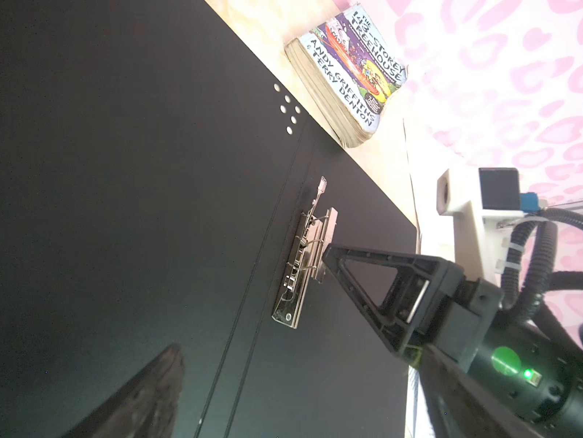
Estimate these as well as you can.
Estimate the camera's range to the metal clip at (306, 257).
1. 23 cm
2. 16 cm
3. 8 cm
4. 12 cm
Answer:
1
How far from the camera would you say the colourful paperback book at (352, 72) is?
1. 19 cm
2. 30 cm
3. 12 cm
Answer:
2
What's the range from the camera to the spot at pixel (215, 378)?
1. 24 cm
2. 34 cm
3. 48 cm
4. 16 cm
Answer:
4
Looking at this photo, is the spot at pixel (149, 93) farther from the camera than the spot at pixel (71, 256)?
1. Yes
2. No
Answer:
1
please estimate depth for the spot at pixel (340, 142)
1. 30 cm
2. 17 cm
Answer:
1
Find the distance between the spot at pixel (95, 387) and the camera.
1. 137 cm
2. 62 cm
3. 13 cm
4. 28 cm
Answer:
3
